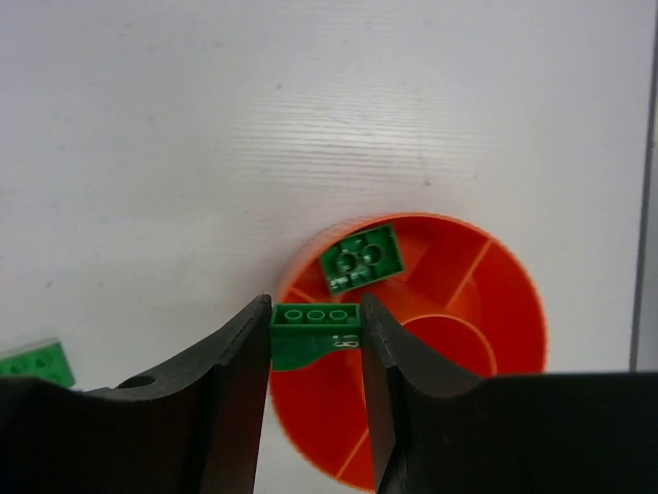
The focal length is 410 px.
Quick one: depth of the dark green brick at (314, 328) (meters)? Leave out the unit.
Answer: 0.133
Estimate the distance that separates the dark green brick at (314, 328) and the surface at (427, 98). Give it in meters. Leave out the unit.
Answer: 0.217
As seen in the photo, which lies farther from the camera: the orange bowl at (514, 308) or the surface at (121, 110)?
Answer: surface at (121, 110)
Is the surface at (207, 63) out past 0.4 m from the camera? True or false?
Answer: false
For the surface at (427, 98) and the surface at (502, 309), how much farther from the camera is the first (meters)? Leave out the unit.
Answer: 0.053
